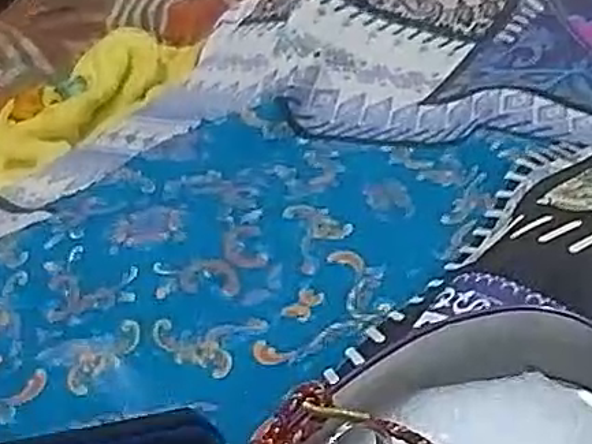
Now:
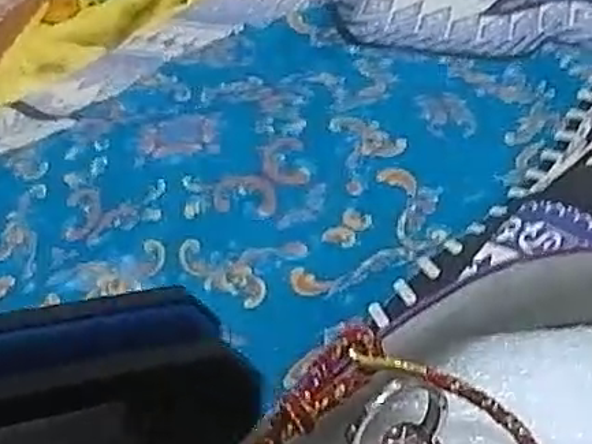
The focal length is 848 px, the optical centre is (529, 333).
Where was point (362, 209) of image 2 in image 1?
[316, 287]
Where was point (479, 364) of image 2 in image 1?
[418, 412]
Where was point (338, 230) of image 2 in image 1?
[294, 306]
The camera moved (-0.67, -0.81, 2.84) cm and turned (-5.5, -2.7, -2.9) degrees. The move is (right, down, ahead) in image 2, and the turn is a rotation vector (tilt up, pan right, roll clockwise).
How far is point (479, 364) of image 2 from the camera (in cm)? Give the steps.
Same point in image 1: (418, 412)
Lens distortion: small
Without the rotation = (418, 412) rotated by (5.5, 2.7, 2.9) degrees = (457, 326)
Shift in y = 326 − 364 = -38 px
Pixels from centre = 326 − 333 = -7 px
Depth = (focal length × move down − pixels from centre × move ahead) ÷ shift = (848 × (-0.81) − (-7) × 2.84) ÷ (-38) = (-686.88 − (-19.88)) ÷ (-38) = -667 ÷ (-38) = 17.6 cm
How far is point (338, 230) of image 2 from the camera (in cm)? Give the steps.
Same point in image 1: (294, 306)
Lens distortion: too large to triangulate
Estimated depth ≈ 25.4 cm
